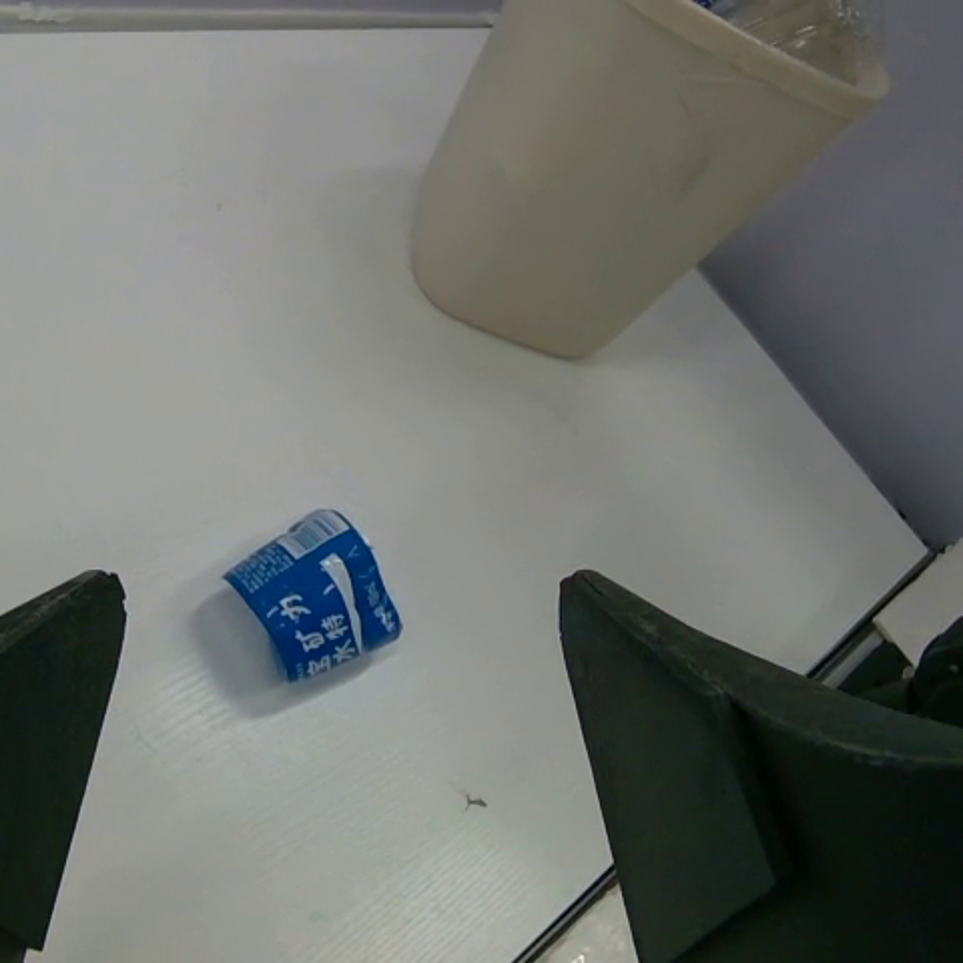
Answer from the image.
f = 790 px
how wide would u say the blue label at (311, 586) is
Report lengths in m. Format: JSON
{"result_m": 0.065}
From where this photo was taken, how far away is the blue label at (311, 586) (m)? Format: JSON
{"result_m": 0.384}
